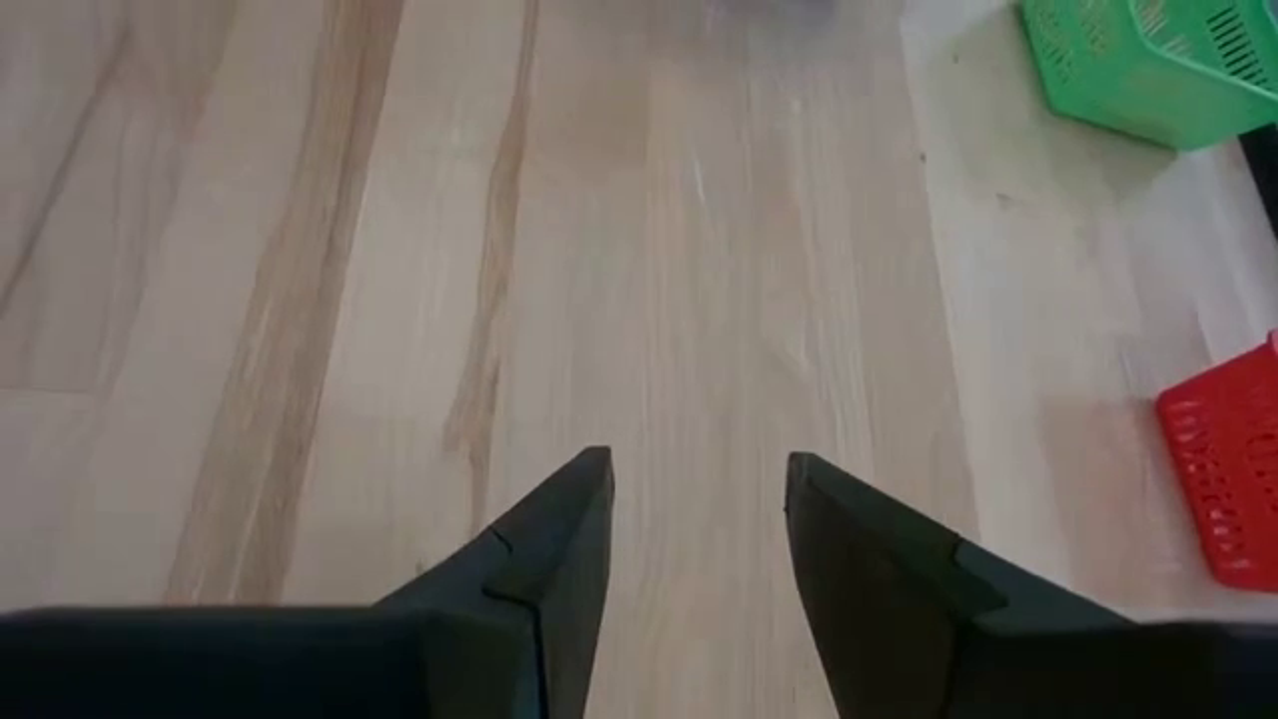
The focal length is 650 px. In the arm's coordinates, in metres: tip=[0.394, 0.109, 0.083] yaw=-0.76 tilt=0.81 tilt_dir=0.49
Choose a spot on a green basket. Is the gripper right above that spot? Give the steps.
Green basket: pixel (1155, 66)
Spot straight below the gripper: (581, 540)
Offset right in the picture ~ 0.276 m
Offset up in the picture ~ 0.237 m
Picture right, in the arm's axes = (cos(yaw), sin(yaw)) = (cos(-0.76), sin(-0.76)) = (0.725, -0.689)
Picture up, in the arm's axes = (-sin(yaw), cos(yaw)) = (0.689, 0.725)
Move = offset right * picture right + offset up * picture up = 0.276 * (0.725, -0.689) + 0.237 * (0.689, 0.725) = (0.363, -0.018) m
Goal = tip + move = (0.394, 0.109) + (0.363, -0.018) = (0.757, 0.091) m
Length of the move = sqrt(0.363**2 + (-0.018)**2) = 0.363 m
Lined up (within 0.02 m)? 0.363 >= 0.02, so no
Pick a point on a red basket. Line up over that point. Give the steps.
Red basket: pixel (1219, 410)
Spot straight below the gripper: (581, 540)
Offset right in the picture ~ 0.281 m
Offset up in the picture ~ 0.064 m
Picture right, in the arm's axes = (cos(yaw), sin(yaw)) = (cos(-0.76), sin(-0.76)) = (0.725, -0.689)
Picture up, in the arm's axes = (-sin(yaw), cos(yaw)) = (0.689, 0.725)
Move = offset right * picture right + offset up * picture up = 0.281 * (0.725, -0.689) + 0.064 * (0.689, 0.725) = (0.248, -0.147) m
Goal = tip + move = (0.394, 0.109) + (0.248, -0.147) = (0.642, -0.038) m
Length of the move = sqrt(0.248**2 + (-0.147)**2) = 0.288 m
Lined up already (within 0.02 m)? 0.288 >= 0.02, so no
